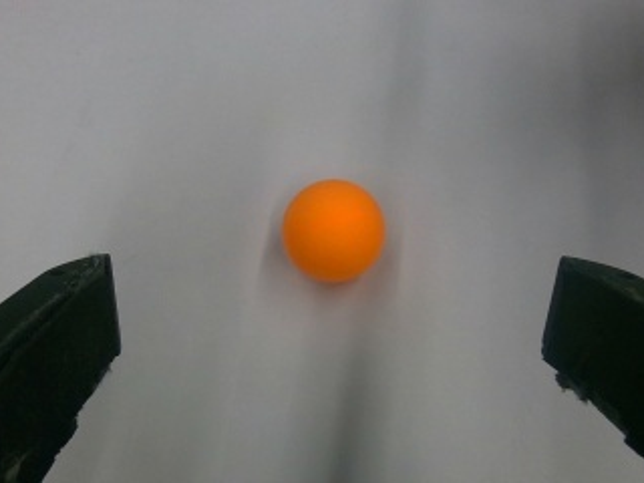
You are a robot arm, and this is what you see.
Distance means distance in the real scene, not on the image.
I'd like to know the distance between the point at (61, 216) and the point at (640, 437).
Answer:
228 mm
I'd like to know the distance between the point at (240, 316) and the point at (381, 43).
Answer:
158 mm
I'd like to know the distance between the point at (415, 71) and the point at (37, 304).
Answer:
207 mm
